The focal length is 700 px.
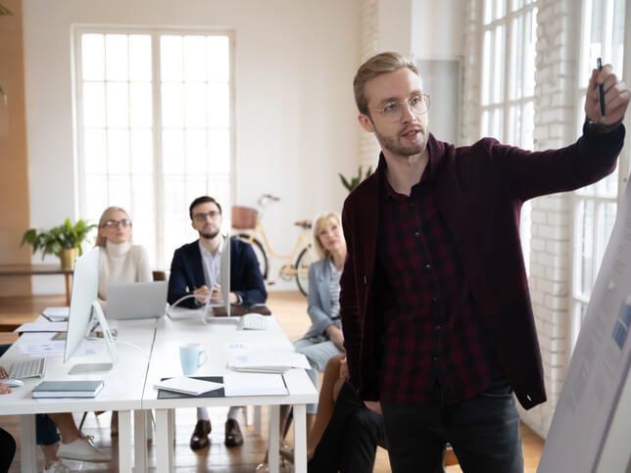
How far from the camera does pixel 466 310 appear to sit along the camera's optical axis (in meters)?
1.63

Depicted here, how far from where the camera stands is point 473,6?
4.82 m

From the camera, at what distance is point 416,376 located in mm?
1678

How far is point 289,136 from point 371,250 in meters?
6.46

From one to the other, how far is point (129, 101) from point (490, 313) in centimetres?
715

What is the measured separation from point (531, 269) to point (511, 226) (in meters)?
2.32

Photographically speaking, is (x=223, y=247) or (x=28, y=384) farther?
(x=223, y=247)

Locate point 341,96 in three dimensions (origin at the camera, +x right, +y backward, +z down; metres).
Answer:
(0.30, -8.09, -1.62)

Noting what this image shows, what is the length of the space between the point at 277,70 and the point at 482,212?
22.0 ft

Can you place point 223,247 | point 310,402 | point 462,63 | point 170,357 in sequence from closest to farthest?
point 310,402
point 170,357
point 223,247
point 462,63

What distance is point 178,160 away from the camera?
8123mm

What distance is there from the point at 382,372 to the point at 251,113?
654cm

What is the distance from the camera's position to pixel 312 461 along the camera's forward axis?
8.21 ft

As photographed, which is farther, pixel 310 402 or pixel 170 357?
pixel 170 357

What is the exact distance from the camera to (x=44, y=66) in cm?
770

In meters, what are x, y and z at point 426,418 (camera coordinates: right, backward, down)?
(0.27, -1.68, 0.44)

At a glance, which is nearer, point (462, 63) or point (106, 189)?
point (462, 63)

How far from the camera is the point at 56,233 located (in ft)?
24.6

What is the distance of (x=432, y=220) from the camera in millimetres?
1678

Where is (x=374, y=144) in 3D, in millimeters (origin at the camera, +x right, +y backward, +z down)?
(622, -7316, -965)

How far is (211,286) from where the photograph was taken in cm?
389

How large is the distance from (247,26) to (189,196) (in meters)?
2.04

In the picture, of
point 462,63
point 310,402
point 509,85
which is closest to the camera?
point 310,402
